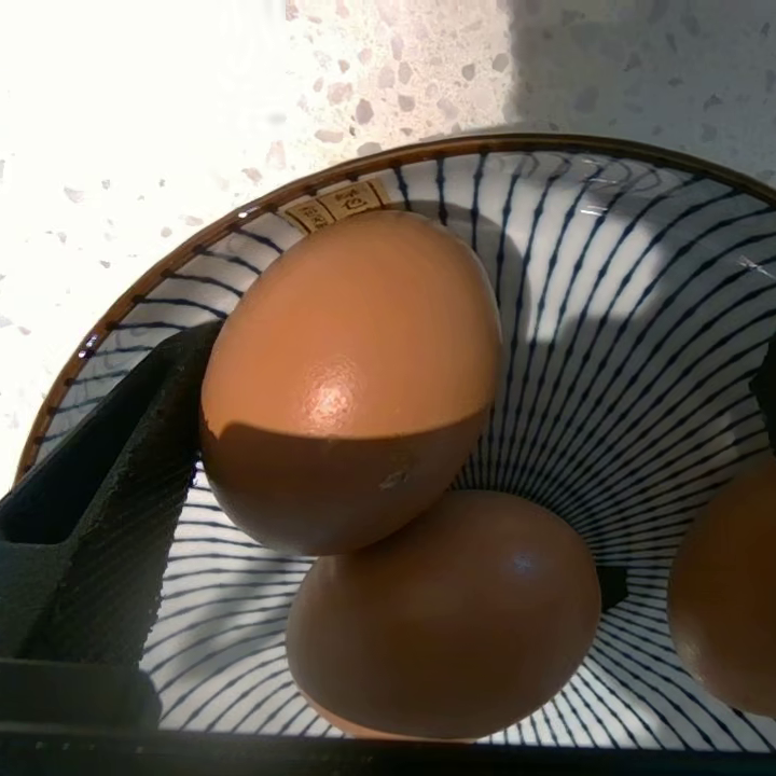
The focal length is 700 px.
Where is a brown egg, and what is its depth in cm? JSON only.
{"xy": [473, 562], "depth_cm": 11.7}
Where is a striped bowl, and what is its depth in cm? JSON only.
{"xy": [655, 260], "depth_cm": 13.1}
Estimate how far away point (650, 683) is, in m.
0.173
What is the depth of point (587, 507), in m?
0.155
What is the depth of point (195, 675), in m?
0.158
